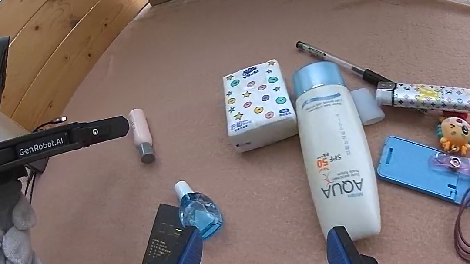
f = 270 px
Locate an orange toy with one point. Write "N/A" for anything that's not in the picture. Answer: [453, 132]
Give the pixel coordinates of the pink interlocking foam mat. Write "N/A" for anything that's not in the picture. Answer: N/A
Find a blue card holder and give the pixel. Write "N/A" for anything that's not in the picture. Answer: [425, 169]
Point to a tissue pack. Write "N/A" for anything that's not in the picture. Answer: [258, 103]
